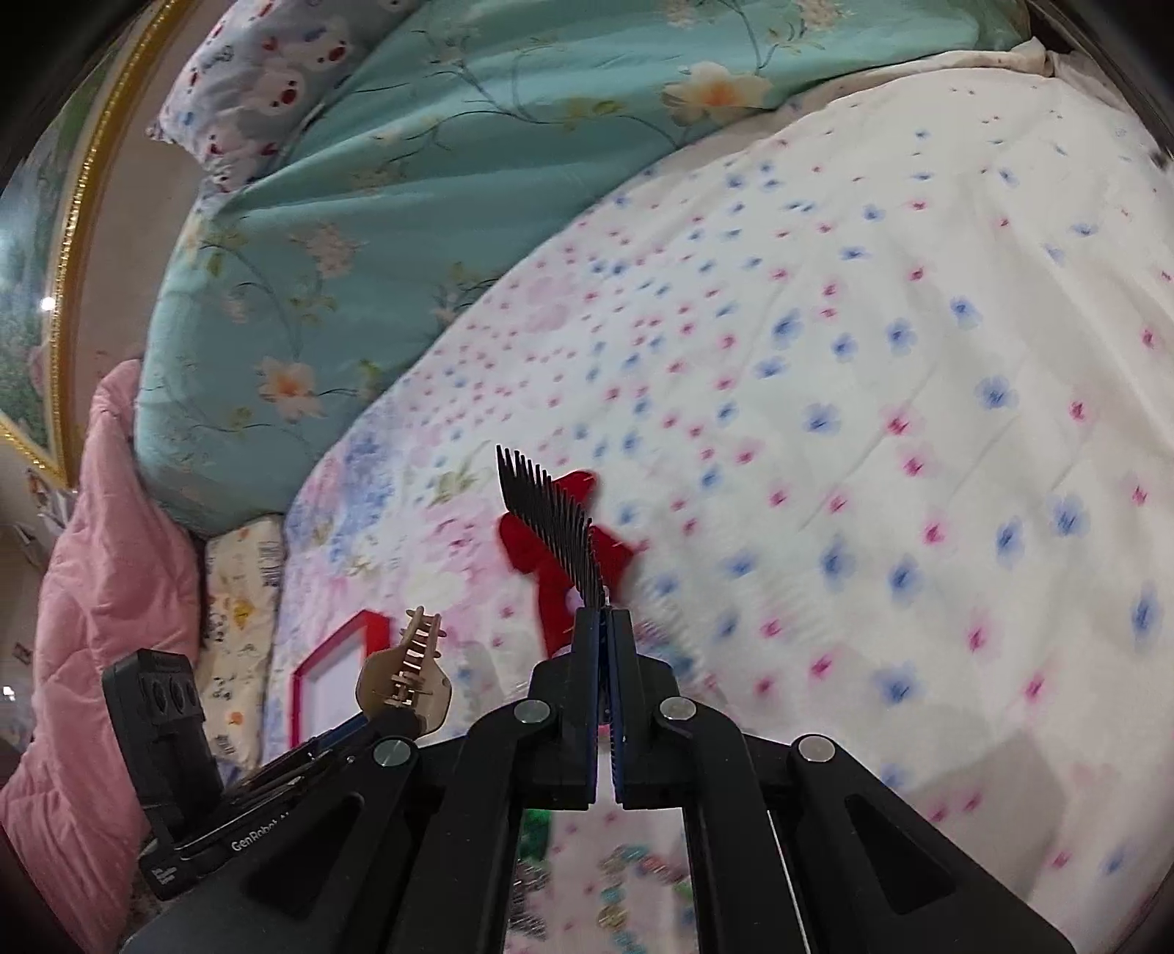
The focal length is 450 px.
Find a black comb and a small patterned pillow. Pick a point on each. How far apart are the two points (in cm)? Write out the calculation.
Black comb: pixel (556, 518), depth ≈ 17.2 cm
Small patterned pillow: pixel (242, 561), depth ≈ 60.7 cm
Gap in the image plane ≈ 61.3 cm
Depth gap = 60.7 − 17.2 = 43.5 cm
Total distance = √(gap in the image plane² + depth gap²) = √(61.3² + 43.5²) = 75.2 cm
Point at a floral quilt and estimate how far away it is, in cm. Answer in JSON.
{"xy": [438, 216], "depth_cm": 34.8}
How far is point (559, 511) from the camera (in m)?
0.173
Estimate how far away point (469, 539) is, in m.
0.341
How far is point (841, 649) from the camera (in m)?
0.131
